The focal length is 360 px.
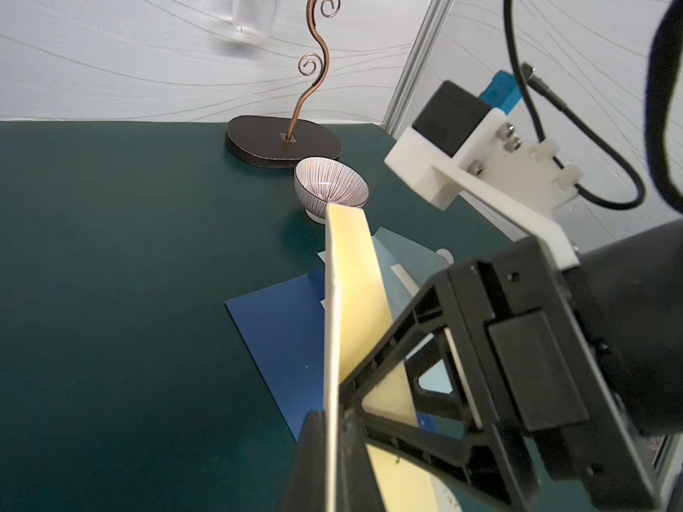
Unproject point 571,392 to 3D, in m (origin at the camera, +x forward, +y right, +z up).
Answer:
(0.116, 0.071, -0.039)

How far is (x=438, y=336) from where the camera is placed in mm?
156

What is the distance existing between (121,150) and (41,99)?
0.118 meters

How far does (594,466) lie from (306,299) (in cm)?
32.3

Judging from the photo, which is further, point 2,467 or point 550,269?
point 2,467

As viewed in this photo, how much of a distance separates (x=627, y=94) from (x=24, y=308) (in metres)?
0.807

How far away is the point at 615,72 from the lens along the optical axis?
55.7cm

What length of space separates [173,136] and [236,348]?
372mm

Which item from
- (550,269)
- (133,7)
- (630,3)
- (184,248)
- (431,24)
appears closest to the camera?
(550,269)

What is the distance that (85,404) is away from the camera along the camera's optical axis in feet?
0.903

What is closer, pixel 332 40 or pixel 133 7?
pixel 133 7

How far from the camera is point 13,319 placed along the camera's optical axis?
0.296 meters

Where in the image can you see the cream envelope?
(353, 284)

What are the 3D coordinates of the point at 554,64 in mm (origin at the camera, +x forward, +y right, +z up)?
(617, 371, 315)

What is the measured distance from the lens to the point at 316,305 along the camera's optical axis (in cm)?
41.6

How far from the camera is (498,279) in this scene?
0.134 meters

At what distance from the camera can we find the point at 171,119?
1.924 ft

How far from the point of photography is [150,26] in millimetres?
485
